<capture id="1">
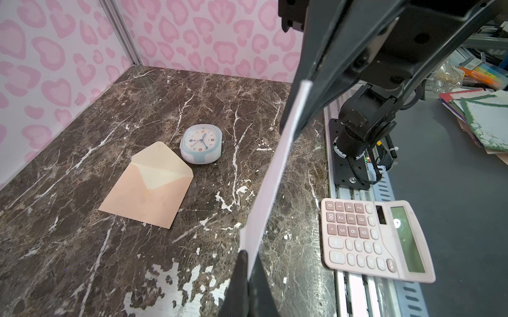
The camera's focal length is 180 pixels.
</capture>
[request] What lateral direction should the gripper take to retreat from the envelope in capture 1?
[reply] right
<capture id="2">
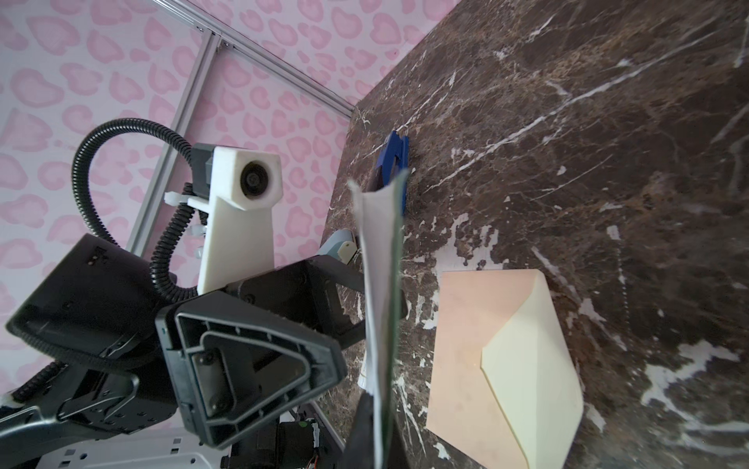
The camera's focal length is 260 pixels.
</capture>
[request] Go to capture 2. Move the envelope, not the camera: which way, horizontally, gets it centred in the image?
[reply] left
